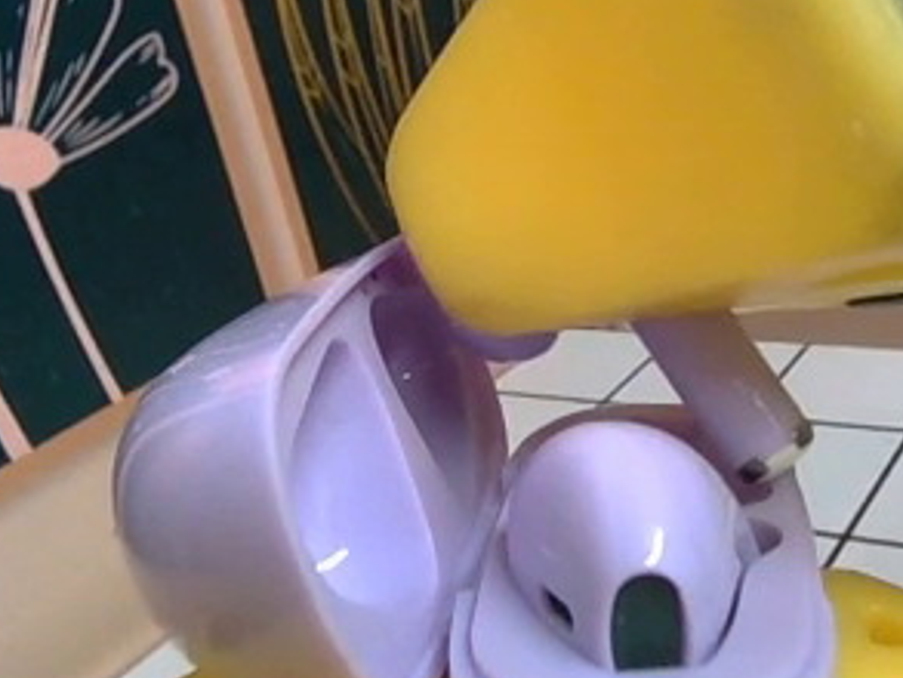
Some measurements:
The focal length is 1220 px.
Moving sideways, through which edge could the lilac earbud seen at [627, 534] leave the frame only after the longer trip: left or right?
left
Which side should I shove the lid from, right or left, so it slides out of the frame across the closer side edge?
right
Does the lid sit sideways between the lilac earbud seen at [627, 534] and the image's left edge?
yes
